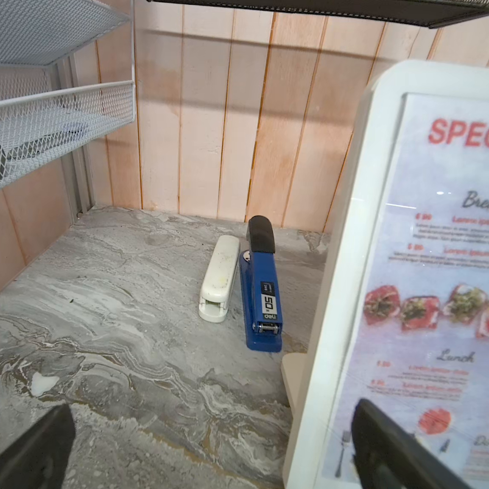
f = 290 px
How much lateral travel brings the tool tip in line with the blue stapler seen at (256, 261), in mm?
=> Right 47 mm
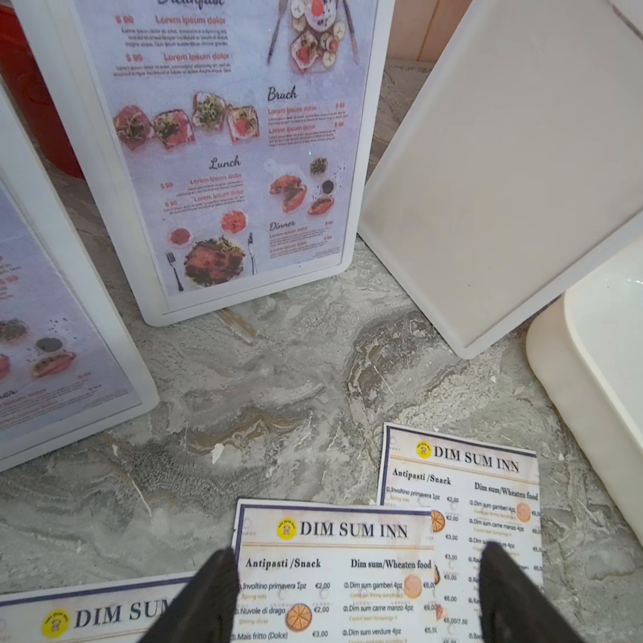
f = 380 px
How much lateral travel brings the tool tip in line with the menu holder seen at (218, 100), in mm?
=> Left 69 mm
